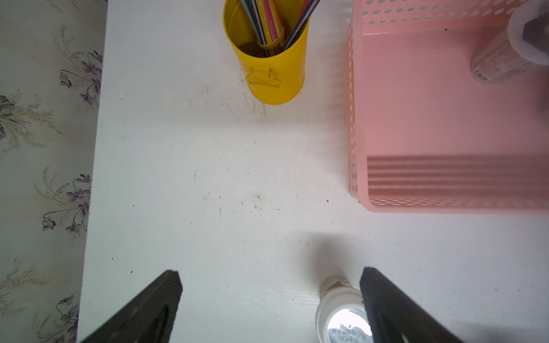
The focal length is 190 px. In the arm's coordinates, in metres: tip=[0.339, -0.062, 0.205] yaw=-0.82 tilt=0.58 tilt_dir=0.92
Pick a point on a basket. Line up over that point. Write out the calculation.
Basket: pixel (449, 138)
Going straight down, the gripper lands at: (285, 219)
Offset right in the picture: about 0.228 m
Offset up in the picture: about 0.107 m
Picture right, in the arm's axes = (cos(yaw), sin(yaw)) = (cos(-0.82), sin(-0.82)) = (0.682, -0.731)
Picture up, in the arm's axes = (-sin(yaw), cos(yaw)) = (0.731, 0.682)
Move = offset right * picture right + offset up * picture up = 0.228 * (0.682, -0.731) + 0.107 * (0.731, 0.682) = (0.234, -0.094) m
Goal = tip + move = (0.339, -0.062) + (0.234, -0.094) = (0.573, -0.156) m
Distance to move = sqrt(0.234^2 + (-0.094)^2) = 0.252 m
Lined up before moving (within 0.02 m)? 0.252 >= 0.02, so no
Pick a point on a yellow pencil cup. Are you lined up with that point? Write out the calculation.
Yellow pencil cup: pixel (275, 75)
Going straight down, the gripper lands at: (285, 219)
Offset right in the picture: about -0.006 m
Offset up in the picture: about 0.160 m
Picture right, in the arm's axes = (cos(yaw), sin(yaw)) = (cos(-0.82), sin(-0.82)) = (0.682, -0.731)
Picture up, in the arm's axes = (-sin(yaw), cos(yaw)) = (0.731, 0.682)
Move = offset right * picture right + offset up * picture up = -0.006 * (0.682, -0.731) + 0.160 * (0.731, 0.682) = (0.113, 0.114) m
Goal = tip + move = (0.339, -0.062) + (0.113, 0.114) = (0.452, 0.052) m
Distance to move = sqrt(0.113^2 + 0.114^2) = 0.161 m
Lined up (within 0.02 m)? 0.161 >= 0.02, so no
